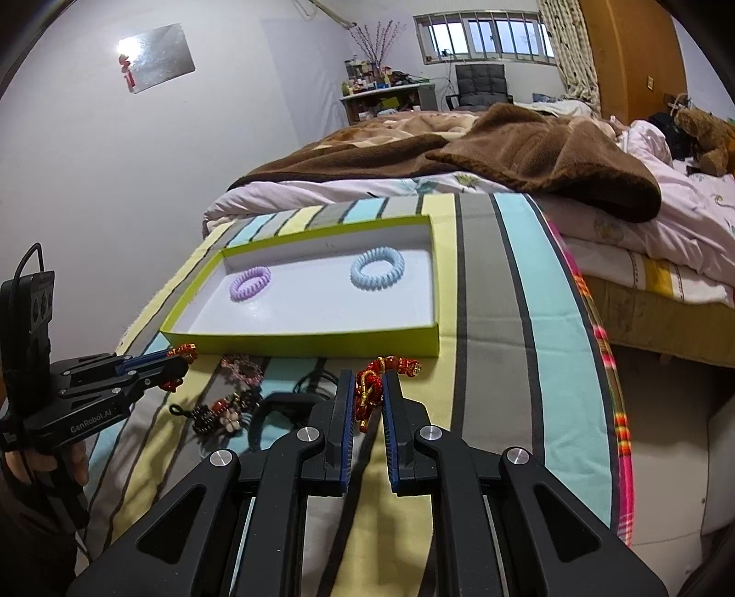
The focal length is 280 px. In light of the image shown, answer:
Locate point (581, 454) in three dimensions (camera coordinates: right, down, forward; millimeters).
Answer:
(124, 84, 110)

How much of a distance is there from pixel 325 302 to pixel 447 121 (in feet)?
3.373

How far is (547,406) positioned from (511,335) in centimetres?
6.2

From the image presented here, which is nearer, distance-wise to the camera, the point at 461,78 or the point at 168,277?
the point at 168,277

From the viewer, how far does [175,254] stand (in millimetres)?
1171

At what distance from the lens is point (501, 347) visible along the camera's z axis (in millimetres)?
182

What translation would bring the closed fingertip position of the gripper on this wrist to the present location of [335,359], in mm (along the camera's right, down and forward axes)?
(-24, 2, 84)

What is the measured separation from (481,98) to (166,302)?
2515 millimetres

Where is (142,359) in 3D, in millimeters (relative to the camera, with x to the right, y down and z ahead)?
(-175, 40, 168)

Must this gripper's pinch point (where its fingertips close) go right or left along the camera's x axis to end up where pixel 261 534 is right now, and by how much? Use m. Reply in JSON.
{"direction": "left", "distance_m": 0.023}

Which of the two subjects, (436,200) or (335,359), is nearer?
(335,359)

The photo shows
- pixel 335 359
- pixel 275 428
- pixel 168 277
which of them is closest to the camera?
pixel 275 428

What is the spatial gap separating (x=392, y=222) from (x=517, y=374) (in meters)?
0.194

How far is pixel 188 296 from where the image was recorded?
29.2 cm

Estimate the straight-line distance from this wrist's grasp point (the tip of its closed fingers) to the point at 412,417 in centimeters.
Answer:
4.4

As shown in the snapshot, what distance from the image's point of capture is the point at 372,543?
11.2cm

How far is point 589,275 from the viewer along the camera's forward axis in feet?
1.243

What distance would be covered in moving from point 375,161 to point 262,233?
1.426 ft

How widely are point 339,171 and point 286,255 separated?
0.481 metres

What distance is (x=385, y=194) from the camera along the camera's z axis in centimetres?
53.3

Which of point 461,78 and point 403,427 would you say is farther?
point 461,78

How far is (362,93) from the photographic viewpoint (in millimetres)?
1923

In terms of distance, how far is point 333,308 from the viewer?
25.2cm

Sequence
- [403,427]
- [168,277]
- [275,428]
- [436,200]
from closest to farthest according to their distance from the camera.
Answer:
[403,427]
[275,428]
[436,200]
[168,277]

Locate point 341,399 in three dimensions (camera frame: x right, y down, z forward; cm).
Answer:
(-0.9, 3.2, 9.7)

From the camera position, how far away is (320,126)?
185.9cm

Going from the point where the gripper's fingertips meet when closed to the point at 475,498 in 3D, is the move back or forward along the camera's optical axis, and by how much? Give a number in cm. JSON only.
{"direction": "back", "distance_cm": 7.7}
